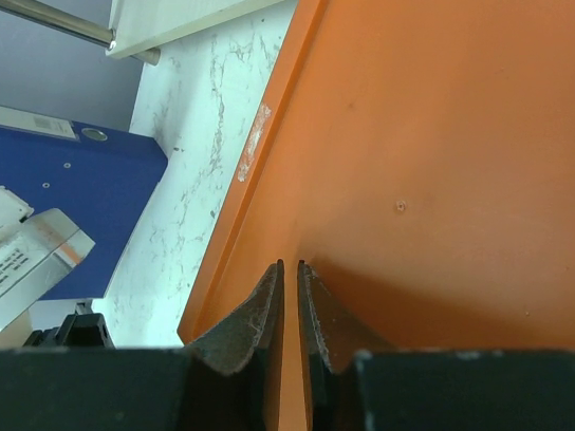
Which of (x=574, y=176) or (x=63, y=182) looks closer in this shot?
(x=574, y=176)

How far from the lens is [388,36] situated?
0.133m

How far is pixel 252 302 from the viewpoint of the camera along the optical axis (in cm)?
11.3

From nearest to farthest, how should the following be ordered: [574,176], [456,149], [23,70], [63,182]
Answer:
1. [574,176]
2. [456,149]
3. [63,182]
4. [23,70]

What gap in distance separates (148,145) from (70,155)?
11.1 centimetres

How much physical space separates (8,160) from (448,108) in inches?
18.80

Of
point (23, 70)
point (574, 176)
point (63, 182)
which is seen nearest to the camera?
point (574, 176)

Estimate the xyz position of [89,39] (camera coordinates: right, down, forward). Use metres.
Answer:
(-0.260, -0.231, 0.545)

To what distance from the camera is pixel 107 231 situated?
587 millimetres

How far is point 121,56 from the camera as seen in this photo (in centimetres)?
55.3

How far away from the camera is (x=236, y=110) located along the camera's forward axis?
0.449 metres

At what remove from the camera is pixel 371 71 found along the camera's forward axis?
0.137 metres

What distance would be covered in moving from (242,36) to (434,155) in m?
0.390

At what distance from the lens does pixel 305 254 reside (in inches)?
6.06

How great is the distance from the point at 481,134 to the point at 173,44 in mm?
553

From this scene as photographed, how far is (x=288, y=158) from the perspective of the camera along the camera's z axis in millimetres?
165

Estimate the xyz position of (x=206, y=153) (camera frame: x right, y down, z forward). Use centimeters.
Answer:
(-9.4, -7.2, 48.5)

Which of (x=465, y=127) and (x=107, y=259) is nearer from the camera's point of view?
(x=465, y=127)

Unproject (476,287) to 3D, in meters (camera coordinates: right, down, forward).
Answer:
(0.049, 0.019, 0.106)

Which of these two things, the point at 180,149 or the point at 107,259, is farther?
the point at 107,259

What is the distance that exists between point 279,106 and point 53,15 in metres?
0.480

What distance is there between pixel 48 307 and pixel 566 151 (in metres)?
0.845

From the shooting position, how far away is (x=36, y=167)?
467 mm
